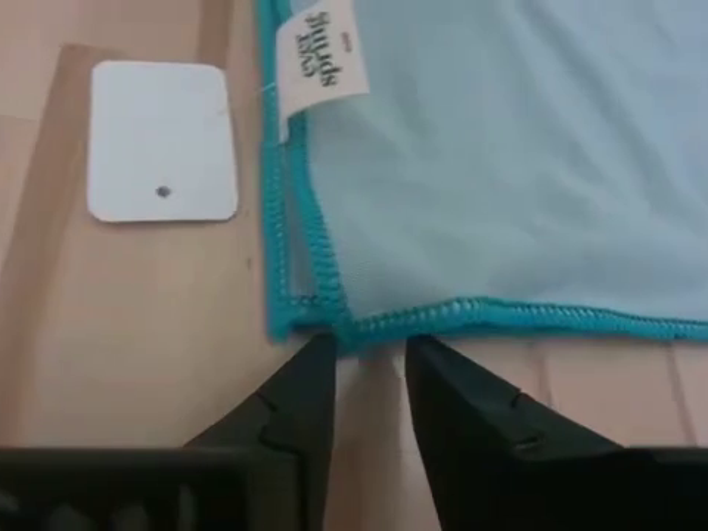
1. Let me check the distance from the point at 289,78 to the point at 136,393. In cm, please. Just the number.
8.0
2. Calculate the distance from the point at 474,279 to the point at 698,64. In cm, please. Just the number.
15.5
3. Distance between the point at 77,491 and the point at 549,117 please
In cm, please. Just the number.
17.0
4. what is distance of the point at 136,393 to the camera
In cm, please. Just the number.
9.7
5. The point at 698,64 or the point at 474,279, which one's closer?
point at 474,279
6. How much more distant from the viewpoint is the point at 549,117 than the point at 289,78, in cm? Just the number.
5.0
